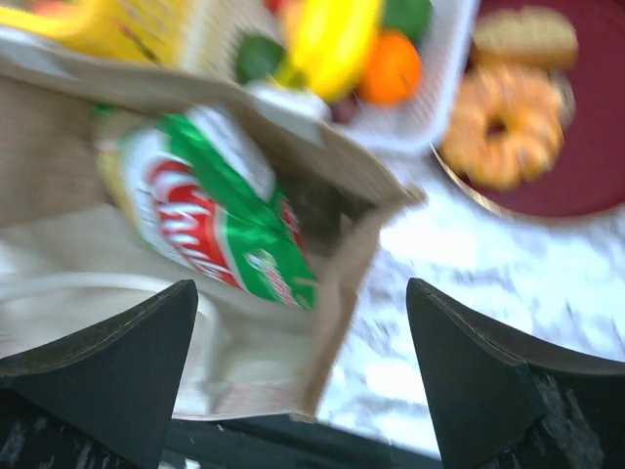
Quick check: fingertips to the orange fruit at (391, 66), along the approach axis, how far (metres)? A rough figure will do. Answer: 0.30 meters
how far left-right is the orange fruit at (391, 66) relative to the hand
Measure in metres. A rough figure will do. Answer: 0.09 meters to the right
